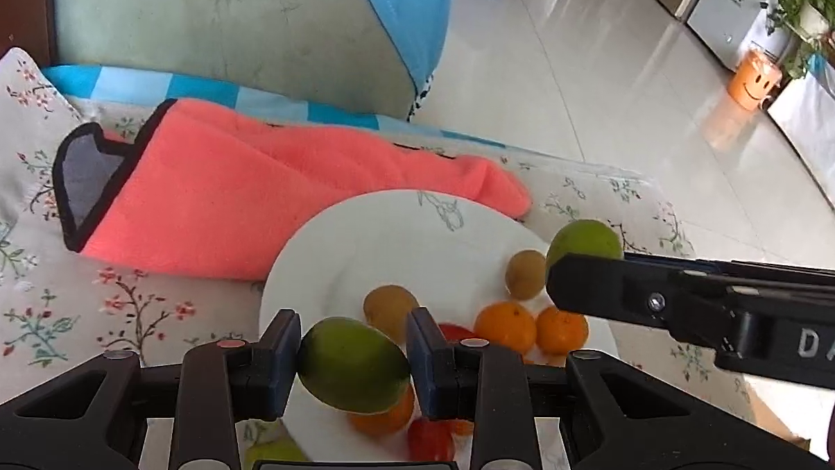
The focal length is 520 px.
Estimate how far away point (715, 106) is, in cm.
170.9
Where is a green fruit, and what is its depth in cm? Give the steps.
Location: (350, 366)
Opposite edges: (334, 408), (370, 326)
Apparent span = sqrt((370 - 334)**2 + (408 - 326)**2) = 90 px
Physical span ~ 2.5 cm
Distance from the camera = focal length * physical span / apparent span = 520 * 2.5 / 90 = 14.4 cm
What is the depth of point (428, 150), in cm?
38.3
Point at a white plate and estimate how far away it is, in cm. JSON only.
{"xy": [435, 244], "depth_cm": 30.6}
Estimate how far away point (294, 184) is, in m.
0.294
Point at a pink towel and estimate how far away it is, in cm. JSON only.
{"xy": [211, 188], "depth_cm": 27.0}
